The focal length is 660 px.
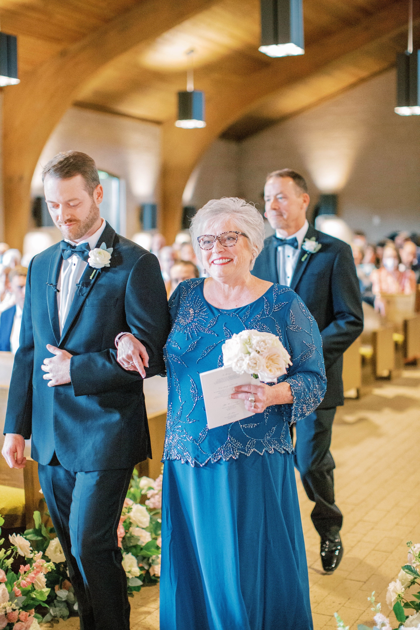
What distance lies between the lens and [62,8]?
28.4ft

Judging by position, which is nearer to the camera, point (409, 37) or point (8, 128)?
point (8, 128)

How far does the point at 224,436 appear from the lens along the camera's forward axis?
6.63 ft

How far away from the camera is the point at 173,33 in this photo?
10.1 meters

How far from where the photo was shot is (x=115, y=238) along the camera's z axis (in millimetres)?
2242

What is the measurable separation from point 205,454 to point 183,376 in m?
0.25

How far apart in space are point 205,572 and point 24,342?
3.23 ft

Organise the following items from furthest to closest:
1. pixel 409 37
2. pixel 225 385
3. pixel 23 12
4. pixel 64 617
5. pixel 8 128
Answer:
pixel 409 37, pixel 8 128, pixel 23 12, pixel 64 617, pixel 225 385

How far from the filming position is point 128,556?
9.66 ft

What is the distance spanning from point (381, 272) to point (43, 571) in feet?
31.3

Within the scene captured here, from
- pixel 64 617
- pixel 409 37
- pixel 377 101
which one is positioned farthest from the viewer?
pixel 377 101

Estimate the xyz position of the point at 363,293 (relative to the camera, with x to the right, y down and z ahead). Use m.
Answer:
(2.24, -0.32, 9.63)

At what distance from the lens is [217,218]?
211 cm

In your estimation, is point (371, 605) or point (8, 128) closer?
point (371, 605)

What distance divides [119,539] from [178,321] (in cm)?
132

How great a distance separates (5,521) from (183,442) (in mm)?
1263

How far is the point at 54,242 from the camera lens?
11.1 m

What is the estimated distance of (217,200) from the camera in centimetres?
217

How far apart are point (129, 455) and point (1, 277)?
16.8 ft

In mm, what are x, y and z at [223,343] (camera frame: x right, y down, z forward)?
(41, 88, 2016)

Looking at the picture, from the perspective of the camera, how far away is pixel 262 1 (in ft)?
19.6

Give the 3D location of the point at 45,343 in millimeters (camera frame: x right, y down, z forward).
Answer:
(-543, 95, 2178)

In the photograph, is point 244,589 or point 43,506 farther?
point 43,506
